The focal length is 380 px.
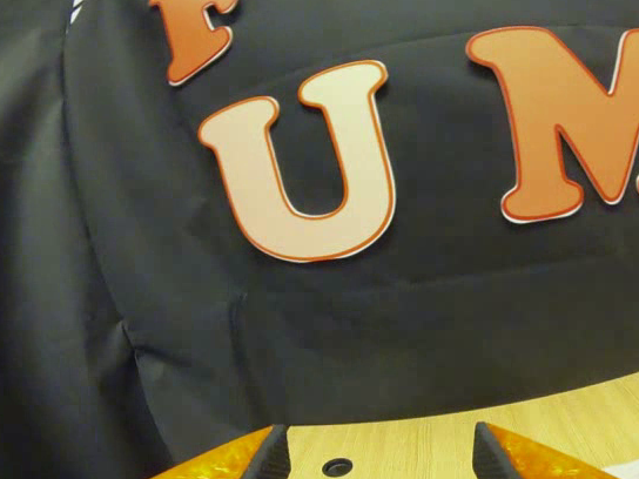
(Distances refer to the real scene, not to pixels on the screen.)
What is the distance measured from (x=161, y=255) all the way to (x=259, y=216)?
225 millimetres

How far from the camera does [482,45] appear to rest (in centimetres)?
40.5

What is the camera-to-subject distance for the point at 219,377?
0.668 meters

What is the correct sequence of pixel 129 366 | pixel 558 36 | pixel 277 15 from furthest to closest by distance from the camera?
pixel 129 366 → pixel 277 15 → pixel 558 36

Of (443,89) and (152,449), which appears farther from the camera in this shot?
(152,449)

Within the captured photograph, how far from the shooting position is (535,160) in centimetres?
42.5

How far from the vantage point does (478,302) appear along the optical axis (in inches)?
20.79

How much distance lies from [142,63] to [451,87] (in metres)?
0.631

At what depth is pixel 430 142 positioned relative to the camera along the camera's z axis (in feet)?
1.562

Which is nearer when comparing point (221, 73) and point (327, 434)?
point (221, 73)

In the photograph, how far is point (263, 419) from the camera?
2.313 ft

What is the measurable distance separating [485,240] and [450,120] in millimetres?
197

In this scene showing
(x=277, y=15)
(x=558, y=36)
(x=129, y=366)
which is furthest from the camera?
(x=129, y=366)

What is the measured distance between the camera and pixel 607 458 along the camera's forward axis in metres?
0.341

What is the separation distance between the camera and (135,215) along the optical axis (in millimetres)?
676

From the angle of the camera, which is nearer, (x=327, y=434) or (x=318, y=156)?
(x=318, y=156)

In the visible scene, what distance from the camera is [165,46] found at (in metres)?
0.643

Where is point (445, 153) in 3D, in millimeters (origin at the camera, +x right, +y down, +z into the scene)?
(166, -135, 473)

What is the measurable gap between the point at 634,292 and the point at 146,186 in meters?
0.900

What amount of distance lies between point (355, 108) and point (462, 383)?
54.7 centimetres

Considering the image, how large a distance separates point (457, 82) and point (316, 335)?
1.683 feet

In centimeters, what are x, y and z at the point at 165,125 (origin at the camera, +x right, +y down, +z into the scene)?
(-31.4, -26.1, 67.8)

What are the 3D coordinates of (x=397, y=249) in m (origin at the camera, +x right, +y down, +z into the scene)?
(0.115, 0.016, 0.544)
